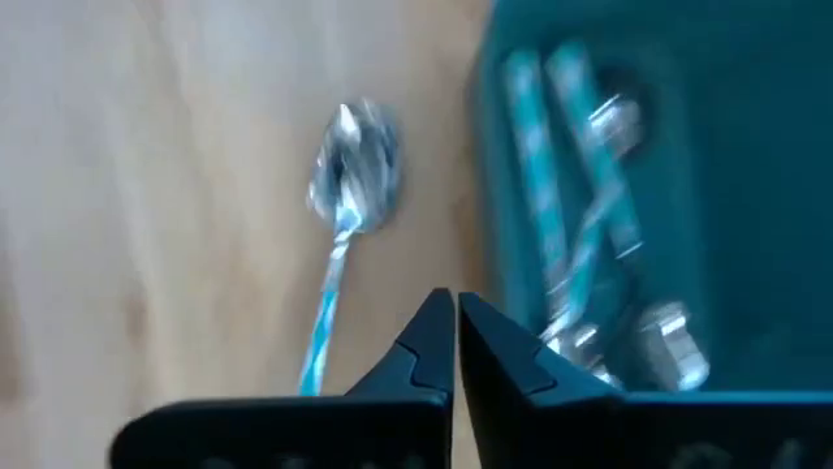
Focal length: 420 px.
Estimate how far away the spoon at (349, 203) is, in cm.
18.5
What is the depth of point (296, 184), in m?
0.183
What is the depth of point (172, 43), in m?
0.174
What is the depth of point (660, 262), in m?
0.220
